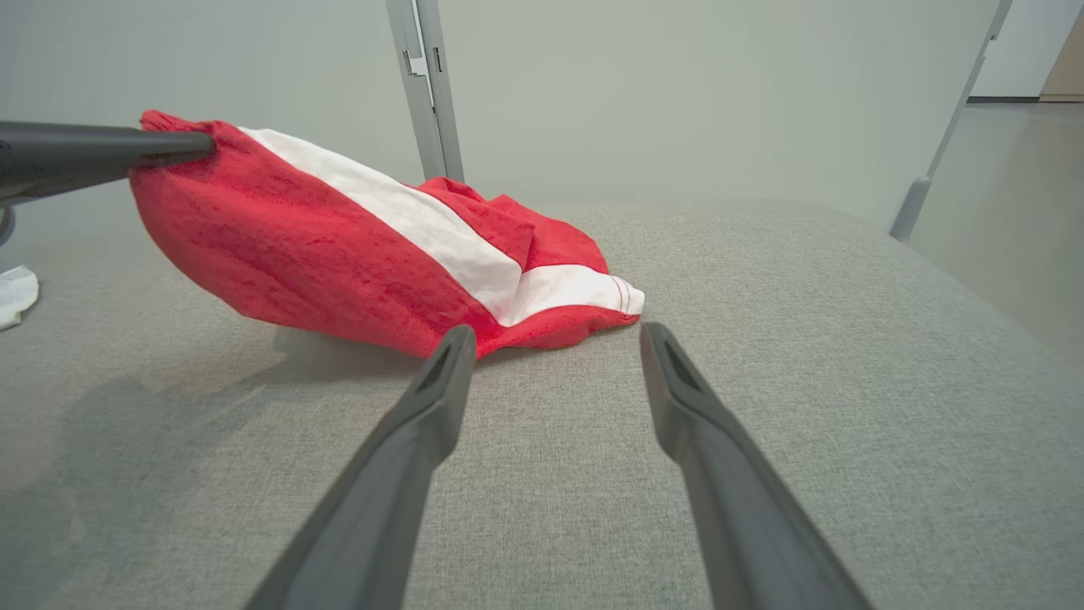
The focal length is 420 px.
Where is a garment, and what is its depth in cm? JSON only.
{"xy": [359, 257], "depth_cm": 19.6}
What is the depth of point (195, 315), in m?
0.295
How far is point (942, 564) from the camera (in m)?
0.157
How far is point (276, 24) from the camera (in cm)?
58.3
